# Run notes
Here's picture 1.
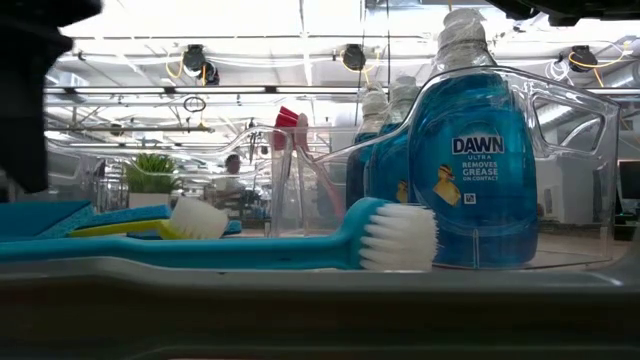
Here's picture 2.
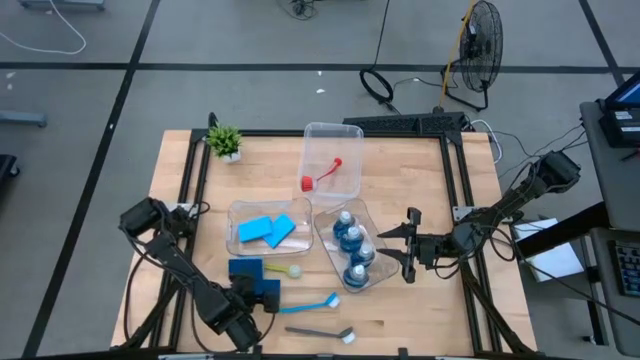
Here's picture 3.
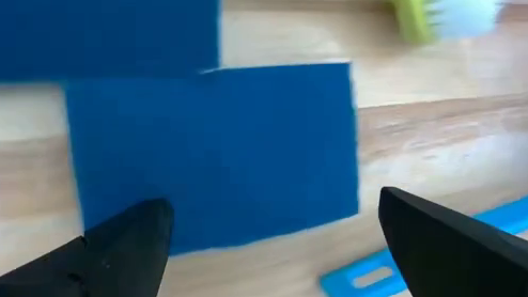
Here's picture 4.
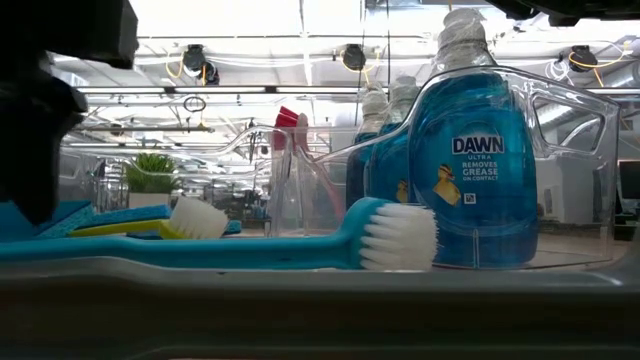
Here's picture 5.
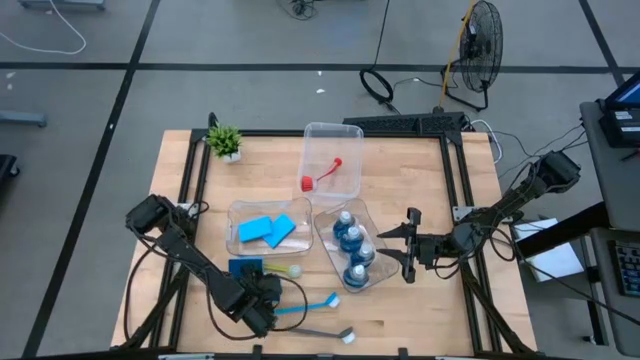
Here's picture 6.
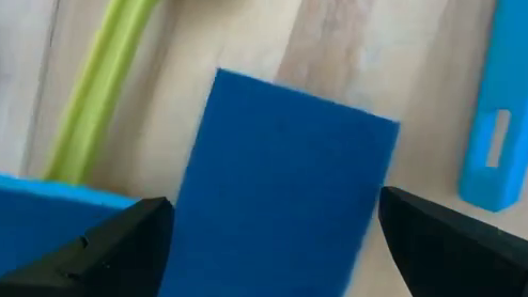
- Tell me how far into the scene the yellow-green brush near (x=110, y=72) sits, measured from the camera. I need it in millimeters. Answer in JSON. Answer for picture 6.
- {"result_mm": 123}
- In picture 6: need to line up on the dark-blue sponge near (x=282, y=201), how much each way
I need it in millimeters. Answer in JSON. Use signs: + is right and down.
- {"right_mm": 3, "down_mm": 0}
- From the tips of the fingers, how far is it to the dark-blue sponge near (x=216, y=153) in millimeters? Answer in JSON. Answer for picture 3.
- {"result_mm": 29}
